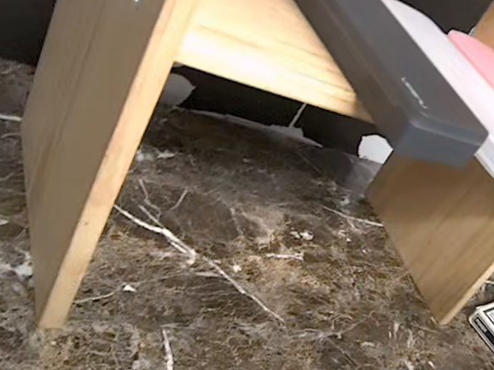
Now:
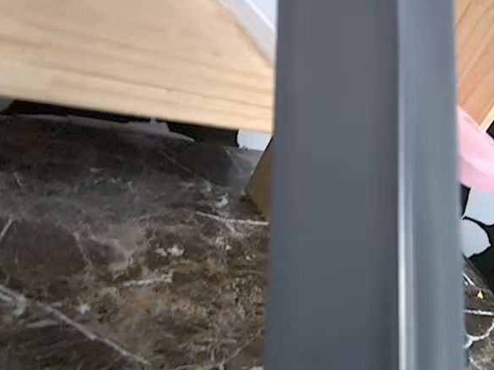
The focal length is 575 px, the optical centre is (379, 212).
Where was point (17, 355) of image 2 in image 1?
[189, 294]
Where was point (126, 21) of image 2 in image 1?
[315, 36]
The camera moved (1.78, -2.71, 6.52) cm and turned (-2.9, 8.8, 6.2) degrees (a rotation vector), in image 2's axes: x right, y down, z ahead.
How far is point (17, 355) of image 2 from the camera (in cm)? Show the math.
Same point in image 1: (189, 294)
Lens distortion: small, but non-square pixels can throw off triangulation
Estimated depth ≈ 36.3 cm
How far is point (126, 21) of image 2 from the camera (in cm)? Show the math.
Same point in image 1: (315, 36)
Lens distortion: small, but non-square pixels can throw off triangulation
Estimated depth ≈ 28.8 cm
